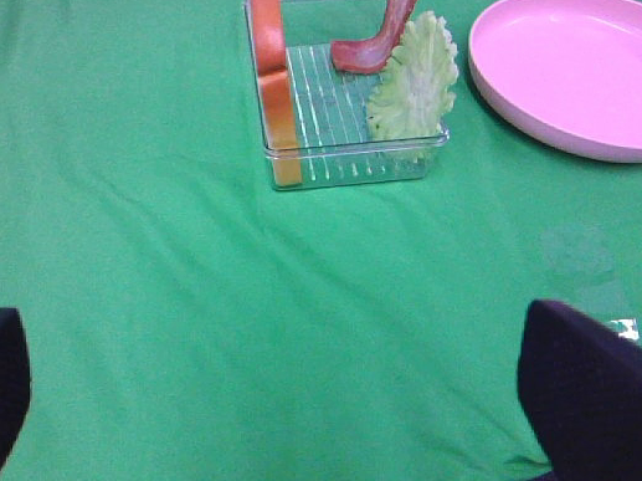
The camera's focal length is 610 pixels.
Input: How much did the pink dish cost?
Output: Can't tell from the photo.
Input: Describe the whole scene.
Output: A green cloth covers the surface, with a clear rectangular container near the top holding an orange strip, a reddish curved item and something leafy and pale green. Part of a round pink dish shows in the top right corner. Dark gripper fingers are visible at the lower left and lower right edges.
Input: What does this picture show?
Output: It shows a clear container with a few food-like items in it and part of a pink dish, all on a green cloth, with dark gripper fingers at the edges.
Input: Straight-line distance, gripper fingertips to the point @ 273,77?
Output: 11.3 in
